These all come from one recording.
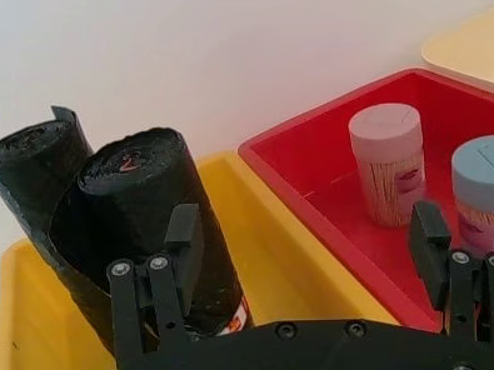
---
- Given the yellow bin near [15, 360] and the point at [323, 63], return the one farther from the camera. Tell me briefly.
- Looks like the point at [323, 63].
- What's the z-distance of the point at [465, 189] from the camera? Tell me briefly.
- 26.5 centimetres.
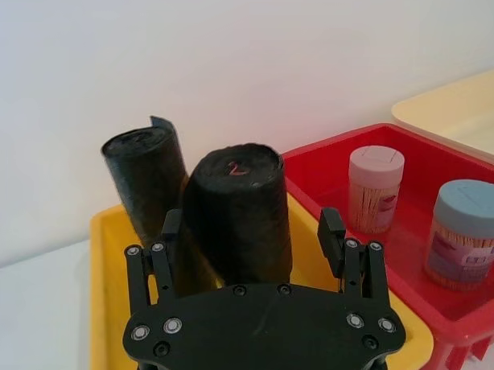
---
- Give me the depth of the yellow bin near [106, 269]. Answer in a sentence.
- I'd estimate 24.8 centimetres.
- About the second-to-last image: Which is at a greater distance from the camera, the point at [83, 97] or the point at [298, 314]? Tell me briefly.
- Farther: the point at [83, 97]
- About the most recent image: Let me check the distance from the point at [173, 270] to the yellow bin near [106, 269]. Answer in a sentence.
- It comes to 13.0 centimetres.
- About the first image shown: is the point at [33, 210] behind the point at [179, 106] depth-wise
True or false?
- False
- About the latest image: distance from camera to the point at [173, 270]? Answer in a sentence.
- I'd say 14.7 centimetres.
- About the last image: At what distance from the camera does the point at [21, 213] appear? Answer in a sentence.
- I'd say 32.8 centimetres.
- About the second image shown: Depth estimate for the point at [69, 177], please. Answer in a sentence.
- It's 33.3 centimetres away.
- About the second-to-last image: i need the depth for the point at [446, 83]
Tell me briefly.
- Depth: 39.5 centimetres.
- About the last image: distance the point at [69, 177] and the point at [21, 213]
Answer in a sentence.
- I get 5.9 centimetres.
